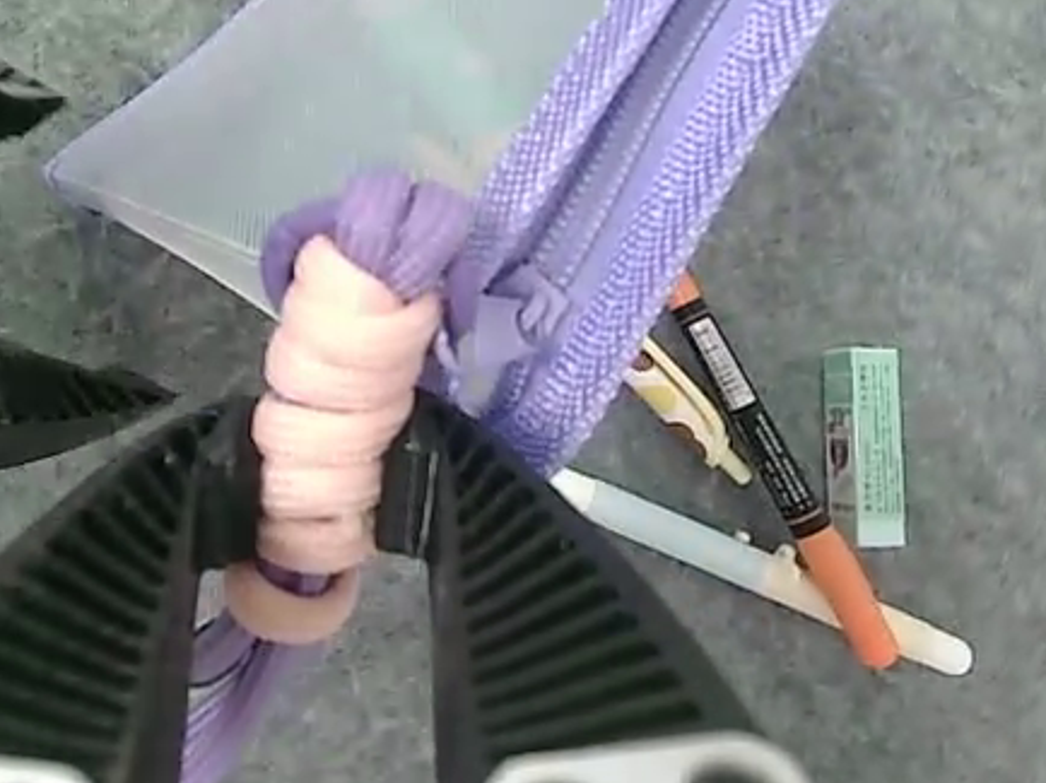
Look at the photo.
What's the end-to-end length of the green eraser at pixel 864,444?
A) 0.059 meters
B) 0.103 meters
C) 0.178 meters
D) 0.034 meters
A
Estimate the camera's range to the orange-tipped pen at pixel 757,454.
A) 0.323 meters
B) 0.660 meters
A
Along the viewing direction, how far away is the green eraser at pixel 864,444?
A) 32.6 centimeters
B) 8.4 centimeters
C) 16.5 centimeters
A
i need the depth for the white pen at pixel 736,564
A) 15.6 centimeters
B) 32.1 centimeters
B
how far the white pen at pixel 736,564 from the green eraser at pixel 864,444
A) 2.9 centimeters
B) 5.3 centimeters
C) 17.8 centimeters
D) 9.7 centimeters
B
